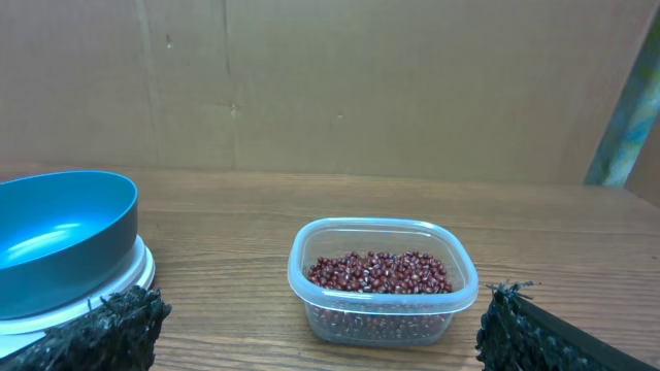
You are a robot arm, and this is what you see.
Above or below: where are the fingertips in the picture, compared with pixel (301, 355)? Above
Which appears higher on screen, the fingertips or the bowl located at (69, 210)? The bowl located at (69, 210)
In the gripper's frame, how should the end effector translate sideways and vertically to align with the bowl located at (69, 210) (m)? Left by 0.285m, then down by 0.107m
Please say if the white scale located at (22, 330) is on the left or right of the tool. Left
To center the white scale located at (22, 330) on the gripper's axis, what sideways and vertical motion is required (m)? Left by 0.239m, then down by 0.141m
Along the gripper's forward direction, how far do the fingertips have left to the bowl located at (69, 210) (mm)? 245mm
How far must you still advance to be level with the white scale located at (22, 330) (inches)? 4.5in
